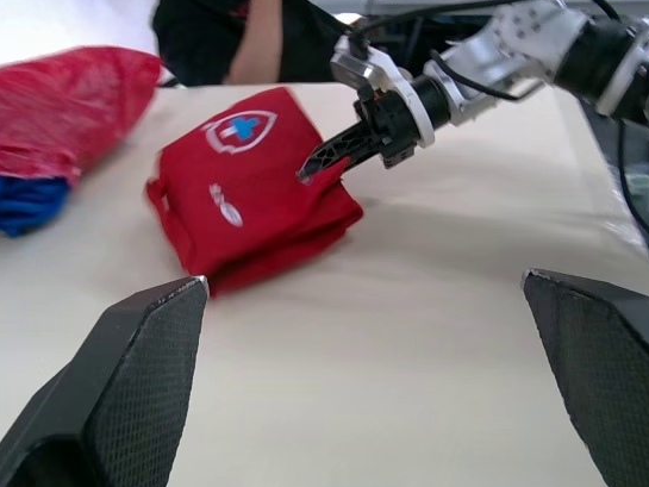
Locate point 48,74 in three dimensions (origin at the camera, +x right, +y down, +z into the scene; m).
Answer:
(-0.310, -0.190, 0.519)

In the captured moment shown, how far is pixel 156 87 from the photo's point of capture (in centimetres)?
62.3

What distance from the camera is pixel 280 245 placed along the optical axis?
0.376 metres

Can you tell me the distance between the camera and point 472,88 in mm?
363

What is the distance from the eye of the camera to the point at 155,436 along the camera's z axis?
0.072 m

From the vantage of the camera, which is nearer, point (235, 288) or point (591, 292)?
point (591, 292)

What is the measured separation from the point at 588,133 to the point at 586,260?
208 mm

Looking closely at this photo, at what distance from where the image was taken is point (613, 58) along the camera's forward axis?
322mm

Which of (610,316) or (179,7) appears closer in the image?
(610,316)

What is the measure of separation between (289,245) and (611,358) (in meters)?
0.315

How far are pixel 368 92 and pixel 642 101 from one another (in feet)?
0.632

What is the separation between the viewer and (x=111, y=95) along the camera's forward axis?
0.571 meters

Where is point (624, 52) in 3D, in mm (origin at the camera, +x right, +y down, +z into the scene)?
(206, -131, 318)

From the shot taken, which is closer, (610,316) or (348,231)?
(610,316)

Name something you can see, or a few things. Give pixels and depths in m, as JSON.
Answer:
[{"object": "person", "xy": [238, 16], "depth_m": 0.900}, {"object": "pouch", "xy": [250, 185], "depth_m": 0.387}]

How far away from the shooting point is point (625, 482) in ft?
0.226

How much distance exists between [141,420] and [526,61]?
1.236 feet

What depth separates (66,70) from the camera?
53.4 cm
